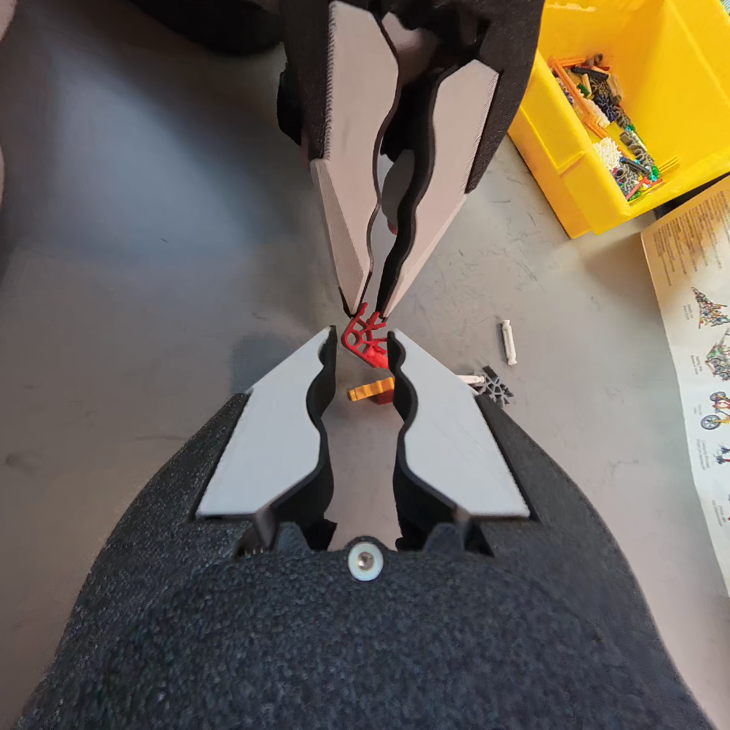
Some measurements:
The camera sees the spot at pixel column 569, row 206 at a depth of 11 inches.
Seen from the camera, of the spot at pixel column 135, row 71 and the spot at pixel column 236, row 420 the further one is the spot at pixel column 135, row 71.
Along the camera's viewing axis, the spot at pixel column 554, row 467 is 3 inches out.
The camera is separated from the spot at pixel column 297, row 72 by 4 inches.
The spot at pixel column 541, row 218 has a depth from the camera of 11 inches.
